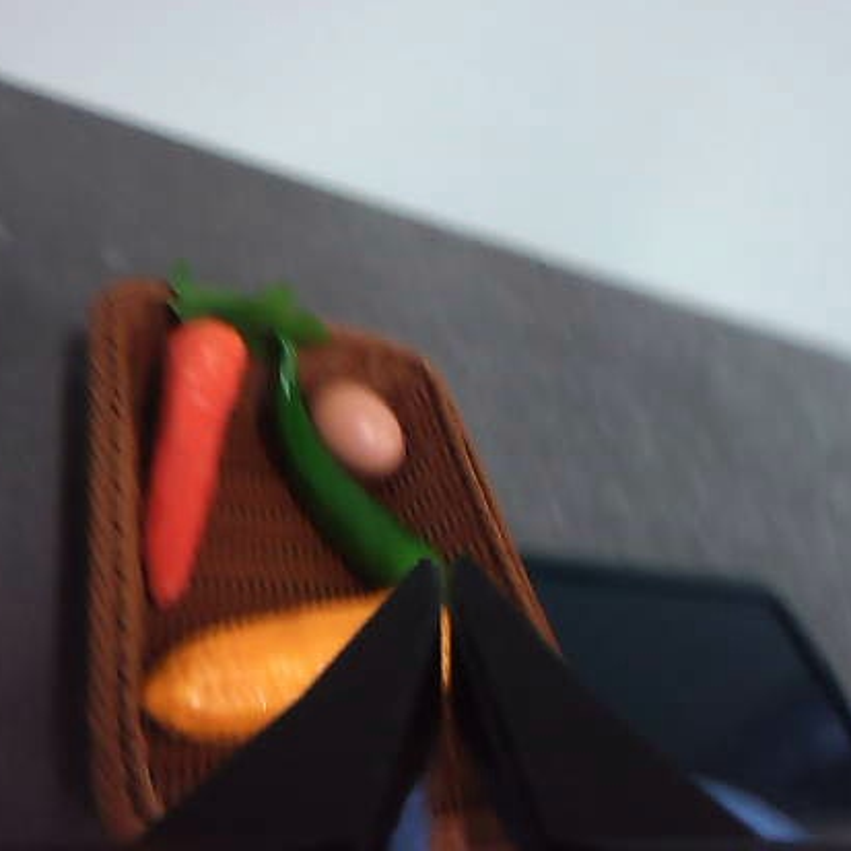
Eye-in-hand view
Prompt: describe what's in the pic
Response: A brown woven basket holds a carrot with a green top, a long green pepper, a yellow-orange corn cob and a pinkish egg-shaped item, with a dark tray-like object beside it and black gripper jaws in front.

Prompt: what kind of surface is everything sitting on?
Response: It's all on a flat dark grey surface, with a pale area beyond its edge.

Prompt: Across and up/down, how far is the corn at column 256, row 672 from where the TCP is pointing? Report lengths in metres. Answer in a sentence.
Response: Go 0.069 metres left and 0.154 metres down.

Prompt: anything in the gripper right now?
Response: The jaws look closed, and I can't see anything clearly held between them.

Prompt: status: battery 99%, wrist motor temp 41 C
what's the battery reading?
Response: The battery is at 99%.

